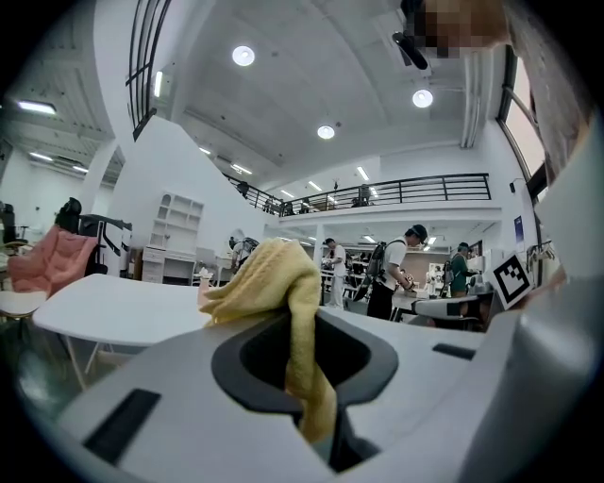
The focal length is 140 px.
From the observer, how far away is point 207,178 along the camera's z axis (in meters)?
3.237

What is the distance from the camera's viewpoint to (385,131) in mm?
4181

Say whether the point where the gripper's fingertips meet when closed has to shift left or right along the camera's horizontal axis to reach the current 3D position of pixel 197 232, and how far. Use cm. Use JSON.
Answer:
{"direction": "left", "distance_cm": 260.2}

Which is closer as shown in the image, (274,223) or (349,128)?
(349,128)

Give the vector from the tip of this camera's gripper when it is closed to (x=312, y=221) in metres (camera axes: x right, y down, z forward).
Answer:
(0.469, -0.817, 5.842)

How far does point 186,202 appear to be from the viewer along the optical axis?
9.328ft

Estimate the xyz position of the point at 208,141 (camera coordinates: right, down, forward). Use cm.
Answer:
(-487.1, -514.4, 579.5)

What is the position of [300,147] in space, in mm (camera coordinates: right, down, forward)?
(-44, -4460, 6241)

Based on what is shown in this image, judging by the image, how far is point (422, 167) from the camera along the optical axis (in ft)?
11.924

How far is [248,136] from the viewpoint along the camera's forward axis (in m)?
5.727

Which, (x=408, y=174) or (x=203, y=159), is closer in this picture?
(x=203, y=159)

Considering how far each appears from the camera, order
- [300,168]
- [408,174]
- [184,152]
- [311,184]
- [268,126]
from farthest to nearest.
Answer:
[311,184], [300,168], [268,126], [408,174], [184,152]

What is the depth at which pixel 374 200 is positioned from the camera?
452.1 cm

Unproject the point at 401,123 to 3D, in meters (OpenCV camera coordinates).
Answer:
(3.670, -4.277, 3.718)

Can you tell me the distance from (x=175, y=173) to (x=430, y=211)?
6672 mm

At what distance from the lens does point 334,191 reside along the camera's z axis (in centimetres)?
567.4

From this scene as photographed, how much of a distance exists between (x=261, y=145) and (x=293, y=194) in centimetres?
488.6

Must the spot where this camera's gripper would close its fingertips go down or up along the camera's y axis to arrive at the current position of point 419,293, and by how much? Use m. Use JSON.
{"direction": "down", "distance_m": 0.676}

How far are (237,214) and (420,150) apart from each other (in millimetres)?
6580

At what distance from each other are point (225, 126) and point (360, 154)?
6.086 meters

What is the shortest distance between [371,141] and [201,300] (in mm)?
6610

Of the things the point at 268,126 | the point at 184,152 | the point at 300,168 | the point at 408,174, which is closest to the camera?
the point at 184,152

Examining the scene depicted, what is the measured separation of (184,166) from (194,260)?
7.746 feet

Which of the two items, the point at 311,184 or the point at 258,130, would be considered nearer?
the point at 258,130

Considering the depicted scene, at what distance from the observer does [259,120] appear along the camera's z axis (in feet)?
15.798

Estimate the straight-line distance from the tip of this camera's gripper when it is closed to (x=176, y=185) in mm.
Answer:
4127

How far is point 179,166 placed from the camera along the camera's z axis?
2.647 meters
